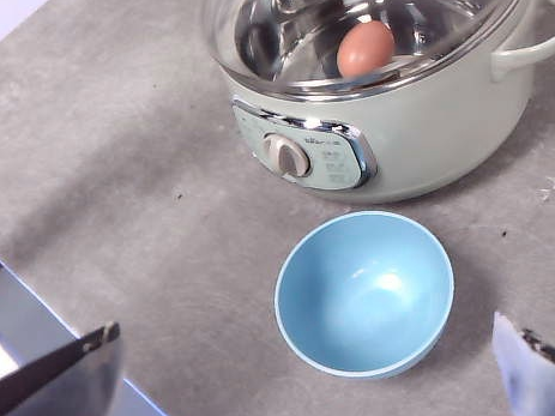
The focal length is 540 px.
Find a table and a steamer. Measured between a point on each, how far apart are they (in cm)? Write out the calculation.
Table: at (139, 187), depth ≈ 54.9 cm
Steamer: at (402, 115), depth ≈ 35.3 cm
Offset across the image ≈ 23.7 cm
Depth offset = 54.9 − 35.3 = 19.6 cm
Straight-line distance = √(offset across the image² + depth offset²) = √(23.7² + 19.6²) = 30.8 cm
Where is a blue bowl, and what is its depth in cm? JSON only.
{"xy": [365, 293], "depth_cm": 40.4}
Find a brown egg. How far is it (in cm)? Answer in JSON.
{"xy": [365, 48], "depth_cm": 43.7}
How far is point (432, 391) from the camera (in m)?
0.363
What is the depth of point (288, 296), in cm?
38.8
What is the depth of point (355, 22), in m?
0.493
